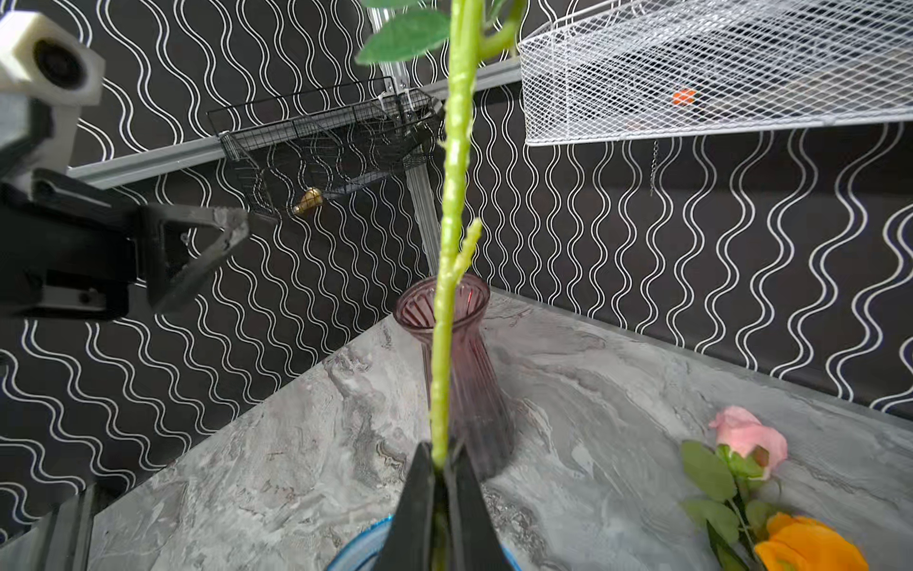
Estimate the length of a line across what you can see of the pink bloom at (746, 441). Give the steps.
Physical size: about 3.6 cm
Opposite edges: (738, 453), (761, 423)
Size in the image = sqrt((761 - 738)^2 + (453 - 423)^2) = 38 px
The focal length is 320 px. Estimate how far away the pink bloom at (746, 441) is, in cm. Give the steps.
Depth = focal length * physical size / size in the image = 320 * 3.6 / 38 = 30.3 cm
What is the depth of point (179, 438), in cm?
55.7
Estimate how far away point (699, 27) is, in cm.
29.5
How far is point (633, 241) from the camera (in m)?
0.506
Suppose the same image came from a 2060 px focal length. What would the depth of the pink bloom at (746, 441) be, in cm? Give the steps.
Depth = focal length * physical size / size in the image = 2060 * 3.6 / 38 = 195.2 cm
